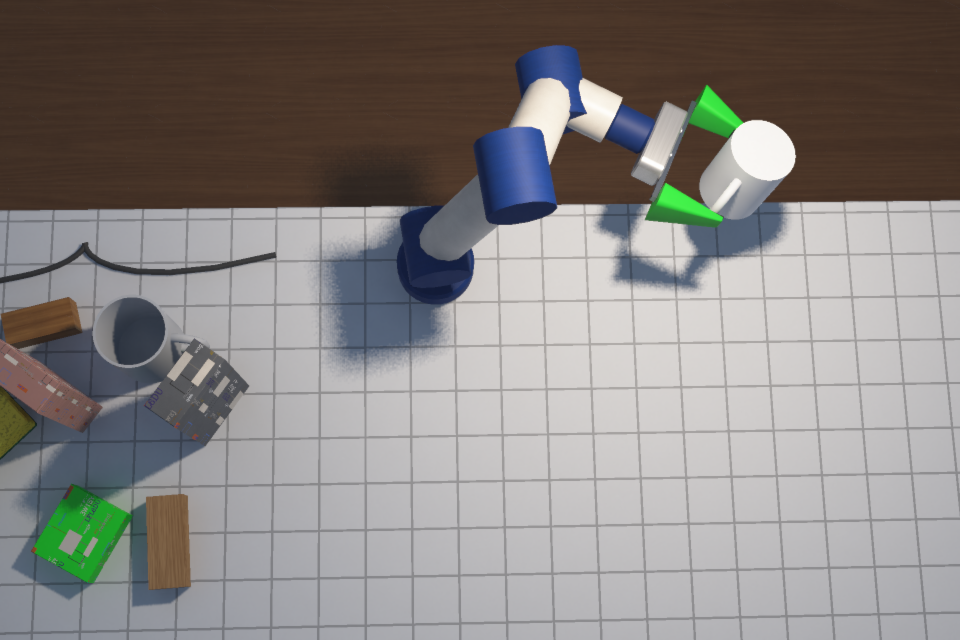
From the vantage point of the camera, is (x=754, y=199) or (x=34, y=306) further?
(x=34, y=306)

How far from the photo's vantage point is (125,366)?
1.37 meters

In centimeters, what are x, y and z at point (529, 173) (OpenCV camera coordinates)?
(4.6, -13.7, 118.8)

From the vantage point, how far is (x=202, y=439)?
56.22 inches

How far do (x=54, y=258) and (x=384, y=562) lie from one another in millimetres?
530

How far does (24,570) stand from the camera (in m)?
1.43

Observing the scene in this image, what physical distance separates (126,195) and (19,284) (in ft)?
2.46

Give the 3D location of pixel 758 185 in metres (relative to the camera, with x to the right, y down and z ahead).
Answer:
(0.292, -0.141, 1.331)

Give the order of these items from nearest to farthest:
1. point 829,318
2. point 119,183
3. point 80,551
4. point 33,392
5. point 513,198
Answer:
point 513,198 → point 33,392 → point 80,551 → point 829,318 → point 119,183

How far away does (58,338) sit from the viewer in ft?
4.86

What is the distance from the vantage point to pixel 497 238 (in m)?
1.52

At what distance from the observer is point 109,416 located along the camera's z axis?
1465 millimetres

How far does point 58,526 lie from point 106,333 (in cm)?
22.0

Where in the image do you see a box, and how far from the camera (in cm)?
[198, 393], 129.8 cm

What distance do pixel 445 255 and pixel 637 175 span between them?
0.22 meters

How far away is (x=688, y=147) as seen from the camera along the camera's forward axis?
2.27 m

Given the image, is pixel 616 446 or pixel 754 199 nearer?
pixel 754 199

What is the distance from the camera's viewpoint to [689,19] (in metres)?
2.32
